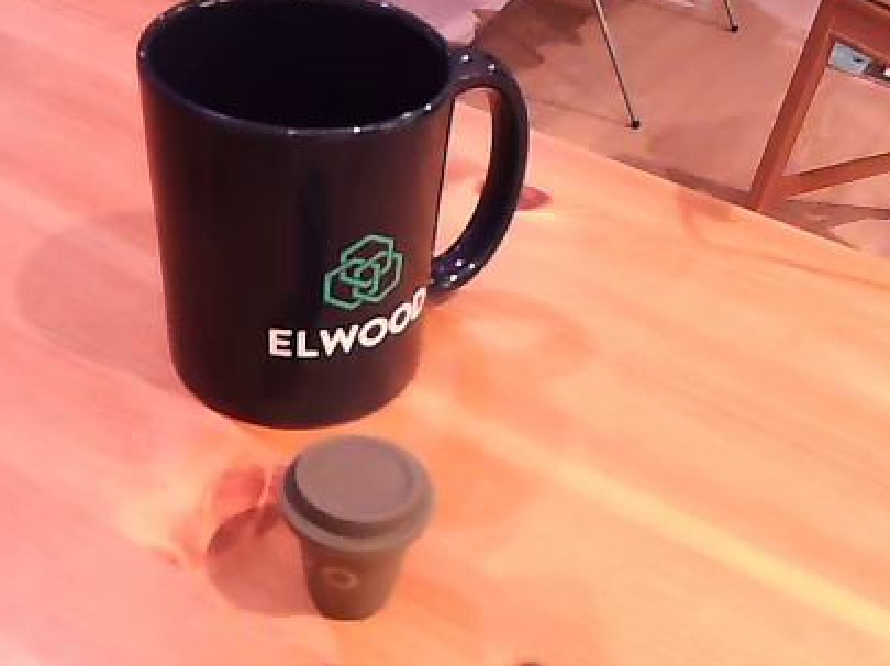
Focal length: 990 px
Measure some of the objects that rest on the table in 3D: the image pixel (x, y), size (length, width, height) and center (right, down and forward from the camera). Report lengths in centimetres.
1. miniature brown coffee cup: [354, 504], [3.2, 3.1, 4.1], [-2.3, 5.2, 23.8] cm

